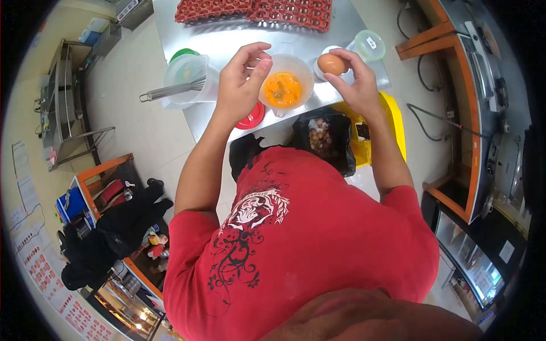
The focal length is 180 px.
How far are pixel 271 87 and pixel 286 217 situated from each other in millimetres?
402

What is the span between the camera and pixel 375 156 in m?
0.36

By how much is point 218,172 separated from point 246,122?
0.992 ft

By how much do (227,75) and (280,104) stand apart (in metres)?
0.29

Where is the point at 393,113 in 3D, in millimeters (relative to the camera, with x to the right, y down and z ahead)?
(447, -200, 489)

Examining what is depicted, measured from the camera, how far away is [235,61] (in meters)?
0.22

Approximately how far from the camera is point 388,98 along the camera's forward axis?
0.50 metres

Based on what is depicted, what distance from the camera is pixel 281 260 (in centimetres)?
18.3

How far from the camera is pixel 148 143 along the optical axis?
146.8cm

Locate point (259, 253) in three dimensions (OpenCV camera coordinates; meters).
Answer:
(-0.011, 0.101, 0.194)

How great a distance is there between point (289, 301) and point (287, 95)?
19.91 inches

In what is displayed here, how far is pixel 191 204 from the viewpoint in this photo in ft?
1.08

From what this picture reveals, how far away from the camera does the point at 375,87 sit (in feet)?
0.82

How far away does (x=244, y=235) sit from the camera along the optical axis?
0.721 ft

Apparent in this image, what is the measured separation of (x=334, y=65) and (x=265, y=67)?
0.14m

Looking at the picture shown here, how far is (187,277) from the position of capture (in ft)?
0.61

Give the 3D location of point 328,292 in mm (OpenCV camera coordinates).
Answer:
(63, 131, 145)
